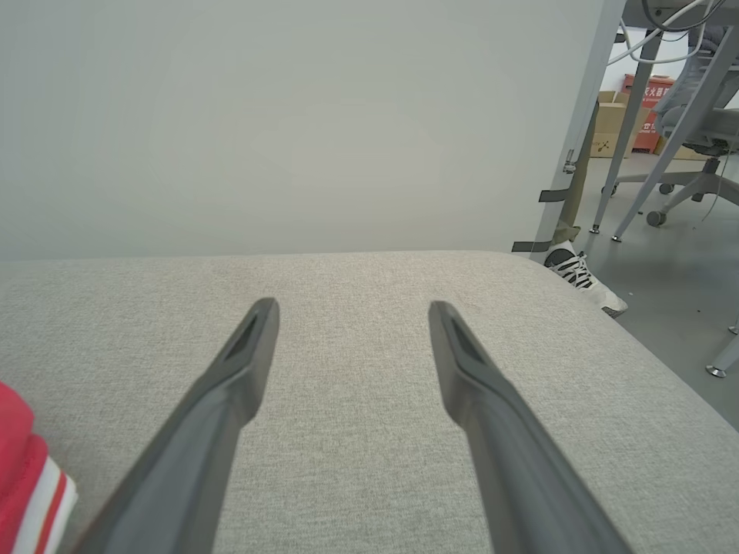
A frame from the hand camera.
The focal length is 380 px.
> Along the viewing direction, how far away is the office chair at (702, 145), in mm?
1530 millimetres
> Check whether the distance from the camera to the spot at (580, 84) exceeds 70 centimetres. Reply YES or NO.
NO
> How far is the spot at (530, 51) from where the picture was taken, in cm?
51.9 centimetres
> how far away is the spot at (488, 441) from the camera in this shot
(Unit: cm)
7.0 centimetres
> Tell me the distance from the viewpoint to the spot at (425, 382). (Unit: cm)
27.1 centimetres
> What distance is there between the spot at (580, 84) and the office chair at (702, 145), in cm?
143.5 centimetres
